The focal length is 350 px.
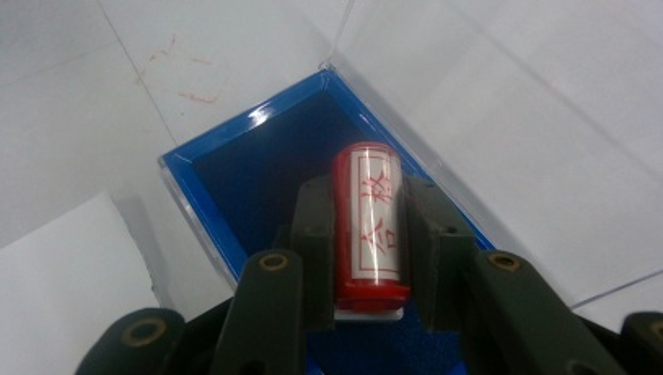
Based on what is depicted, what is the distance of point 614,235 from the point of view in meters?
0.148

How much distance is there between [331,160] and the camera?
0.470 feet

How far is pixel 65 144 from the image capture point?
161 millimetres

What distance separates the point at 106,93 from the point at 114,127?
0.022 m

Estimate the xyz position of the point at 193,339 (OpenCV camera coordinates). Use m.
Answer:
(-0.025, 0.028, 0.064)

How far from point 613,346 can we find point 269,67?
0.171 meters

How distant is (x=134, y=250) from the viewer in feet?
0.439

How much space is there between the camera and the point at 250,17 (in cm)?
19.6

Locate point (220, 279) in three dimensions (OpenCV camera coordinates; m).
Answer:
(-0.043, 0.036, 0.137)

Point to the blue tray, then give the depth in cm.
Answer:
[235, 167], 14.0 cm

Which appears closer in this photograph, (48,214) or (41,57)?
(48,214)

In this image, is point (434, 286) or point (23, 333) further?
point (23, 333)

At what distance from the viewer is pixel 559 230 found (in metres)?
0.148

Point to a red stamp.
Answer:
[370,225]

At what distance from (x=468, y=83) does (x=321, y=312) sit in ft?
0.489

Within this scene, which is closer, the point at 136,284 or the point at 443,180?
the point at 136,284

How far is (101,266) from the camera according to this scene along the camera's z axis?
13.2 centimetres

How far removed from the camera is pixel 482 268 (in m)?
0.068

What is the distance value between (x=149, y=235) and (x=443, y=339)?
0.389ft
